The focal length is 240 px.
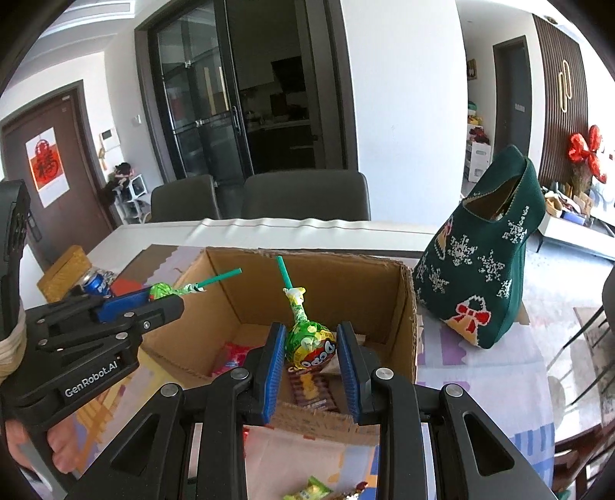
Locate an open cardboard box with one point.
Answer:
(406, 307)

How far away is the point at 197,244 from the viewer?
600 millimetres

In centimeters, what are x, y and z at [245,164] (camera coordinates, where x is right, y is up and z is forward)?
(-44.6, 68.1, 146.8)

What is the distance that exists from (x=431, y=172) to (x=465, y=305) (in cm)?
112.2

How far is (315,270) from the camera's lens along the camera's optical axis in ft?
0.796

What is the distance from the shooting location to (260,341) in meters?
0.326

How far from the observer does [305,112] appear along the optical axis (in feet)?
9.411

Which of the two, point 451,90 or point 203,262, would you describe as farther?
point 451,90

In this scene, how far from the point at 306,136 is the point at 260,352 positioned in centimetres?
338.3

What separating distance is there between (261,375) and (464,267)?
0.258 meters

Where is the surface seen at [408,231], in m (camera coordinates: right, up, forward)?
(0.232, 0.079, 0.529)

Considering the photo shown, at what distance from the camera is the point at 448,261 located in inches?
9.83

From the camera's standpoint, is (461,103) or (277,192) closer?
(277,192)

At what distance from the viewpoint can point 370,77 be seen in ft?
2.850

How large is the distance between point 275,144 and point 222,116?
76.94 inches

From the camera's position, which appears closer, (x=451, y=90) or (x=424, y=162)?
(x=451, y=90)

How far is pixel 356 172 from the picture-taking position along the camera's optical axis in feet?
1.910

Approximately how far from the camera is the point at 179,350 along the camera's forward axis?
0.226m
